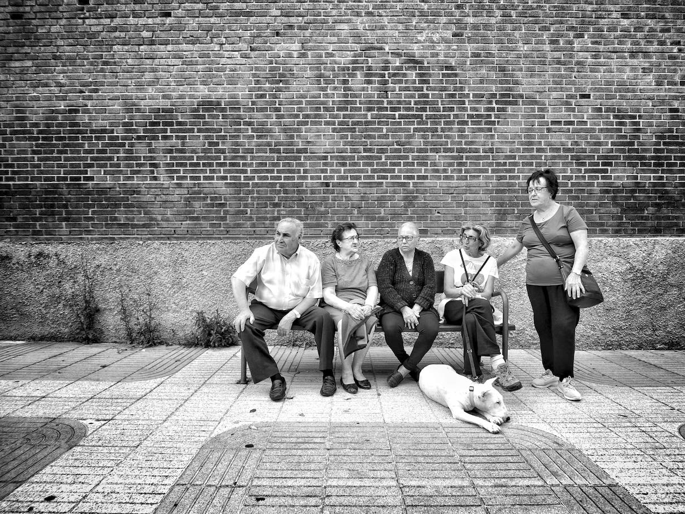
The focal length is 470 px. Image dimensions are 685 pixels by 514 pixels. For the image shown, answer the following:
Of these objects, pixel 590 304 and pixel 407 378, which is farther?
pixel 407 378

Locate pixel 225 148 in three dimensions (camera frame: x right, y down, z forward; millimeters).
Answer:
(-1497, -1404, 6045)

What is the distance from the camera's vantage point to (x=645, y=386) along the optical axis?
4.33 m

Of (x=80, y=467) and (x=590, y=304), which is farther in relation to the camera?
(x=590, y=304)

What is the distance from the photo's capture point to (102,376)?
470 centimetres

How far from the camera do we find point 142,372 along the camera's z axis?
4.88 m

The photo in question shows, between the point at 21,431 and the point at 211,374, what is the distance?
1.71m

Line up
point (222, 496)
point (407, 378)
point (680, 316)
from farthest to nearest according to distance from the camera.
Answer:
point (680, 316) → point (407, 378) → point (222, 496)

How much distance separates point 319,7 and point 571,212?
4.04 m

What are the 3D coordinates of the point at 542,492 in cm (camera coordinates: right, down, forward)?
(108, 127, 247)

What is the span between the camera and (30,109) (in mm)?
6158

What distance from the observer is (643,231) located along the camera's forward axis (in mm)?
5960

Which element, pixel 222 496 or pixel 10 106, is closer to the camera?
pixel 222 496

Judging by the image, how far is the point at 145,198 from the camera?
612cm

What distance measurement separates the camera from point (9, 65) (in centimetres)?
615

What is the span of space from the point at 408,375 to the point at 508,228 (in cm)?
251

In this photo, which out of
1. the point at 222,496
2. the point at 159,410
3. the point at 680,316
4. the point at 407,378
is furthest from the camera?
the point at 680,316

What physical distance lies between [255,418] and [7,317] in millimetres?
4451

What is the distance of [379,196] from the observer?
19.6 ft

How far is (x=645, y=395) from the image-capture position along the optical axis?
13.3ft

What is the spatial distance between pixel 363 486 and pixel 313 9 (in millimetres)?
5548

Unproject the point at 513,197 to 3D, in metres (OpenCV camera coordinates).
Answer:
(2.21, -0.77, 5.95)

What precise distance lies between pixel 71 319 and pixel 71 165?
2.00 metres
